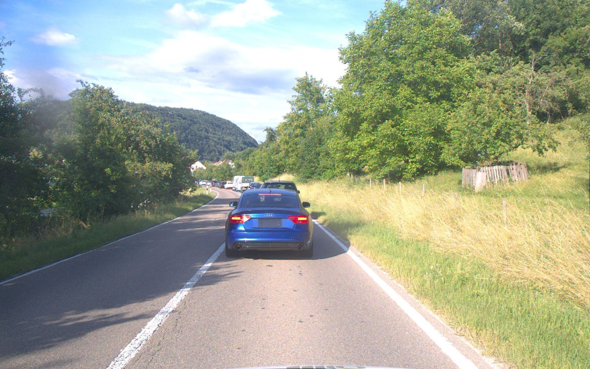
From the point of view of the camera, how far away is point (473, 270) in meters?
7.33

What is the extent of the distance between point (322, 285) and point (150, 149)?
80.0 ft

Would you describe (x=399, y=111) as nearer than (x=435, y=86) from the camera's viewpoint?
Yes

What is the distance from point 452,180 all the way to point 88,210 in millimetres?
18811

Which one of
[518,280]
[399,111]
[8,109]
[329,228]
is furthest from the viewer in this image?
[399,111]

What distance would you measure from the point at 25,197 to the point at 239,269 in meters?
5.57

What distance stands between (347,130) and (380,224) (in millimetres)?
17510

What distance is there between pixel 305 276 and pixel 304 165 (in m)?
49.6

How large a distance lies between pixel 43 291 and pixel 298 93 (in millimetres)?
60083

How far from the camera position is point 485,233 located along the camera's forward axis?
33.7 feet

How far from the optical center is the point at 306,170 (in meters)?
58.2

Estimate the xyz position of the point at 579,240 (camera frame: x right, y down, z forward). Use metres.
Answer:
(4.33, 0.87, 7.68)

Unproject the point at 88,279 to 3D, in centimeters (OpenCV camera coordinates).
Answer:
(-329, 146, 775)

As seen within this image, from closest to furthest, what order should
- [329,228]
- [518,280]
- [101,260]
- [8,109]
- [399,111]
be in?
[518,280] < [101,260] < [8,109] < [329,228] < [399,111]

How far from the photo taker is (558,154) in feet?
90.2

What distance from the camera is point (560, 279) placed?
614cm

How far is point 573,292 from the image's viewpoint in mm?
6124

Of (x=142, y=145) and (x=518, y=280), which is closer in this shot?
(x=518, y=280)

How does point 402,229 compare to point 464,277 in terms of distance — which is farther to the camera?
point 402,229

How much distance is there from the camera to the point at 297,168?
219 ft

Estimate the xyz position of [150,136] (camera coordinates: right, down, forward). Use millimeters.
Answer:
(-8841, -2561, 29323)

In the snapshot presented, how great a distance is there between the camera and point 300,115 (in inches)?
2582

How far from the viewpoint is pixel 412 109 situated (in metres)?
37.2
